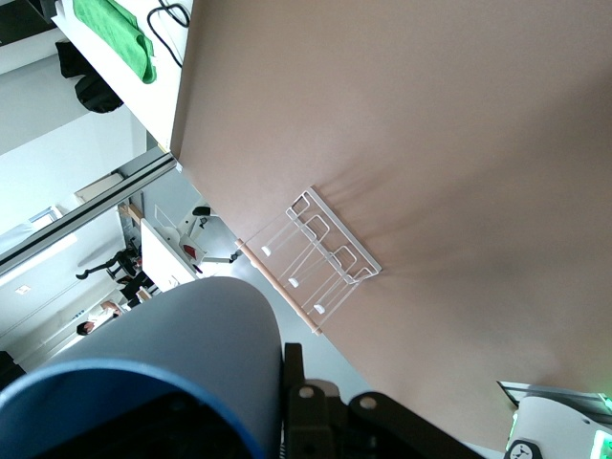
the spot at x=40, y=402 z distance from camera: 109mm
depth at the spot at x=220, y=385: 96mm
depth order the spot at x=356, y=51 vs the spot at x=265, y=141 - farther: the spot at x=265, y=141
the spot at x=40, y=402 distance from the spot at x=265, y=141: 708mm
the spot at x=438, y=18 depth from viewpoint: 397mm
